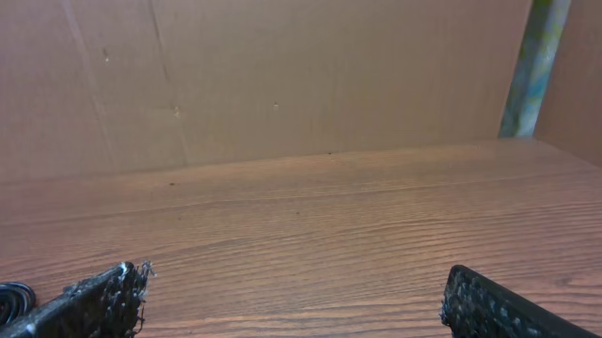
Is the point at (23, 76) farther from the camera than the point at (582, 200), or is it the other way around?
The point at (23, 76).
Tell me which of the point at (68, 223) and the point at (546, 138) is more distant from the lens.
The point at (546, 138).
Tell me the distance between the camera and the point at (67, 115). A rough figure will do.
573 mm.
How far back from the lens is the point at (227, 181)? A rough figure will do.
553 mm.
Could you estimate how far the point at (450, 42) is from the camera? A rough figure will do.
564 mm.
